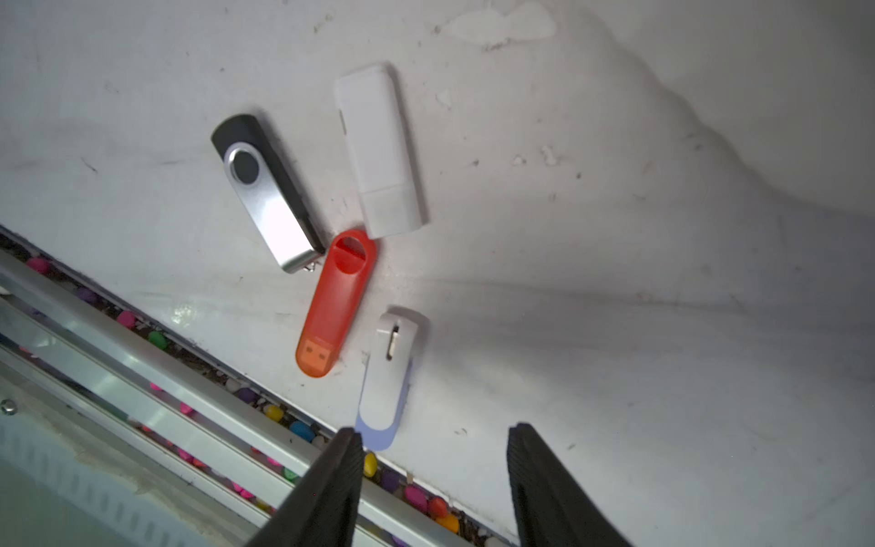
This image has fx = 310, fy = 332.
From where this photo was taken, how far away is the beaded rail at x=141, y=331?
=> About 6.9 inches.
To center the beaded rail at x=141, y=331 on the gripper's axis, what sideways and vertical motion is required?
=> 6.7 inches left; 0.8 inches down.
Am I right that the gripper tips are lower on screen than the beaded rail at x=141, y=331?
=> Yes.
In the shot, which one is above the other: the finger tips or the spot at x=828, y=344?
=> The spot at x=828, y=344.
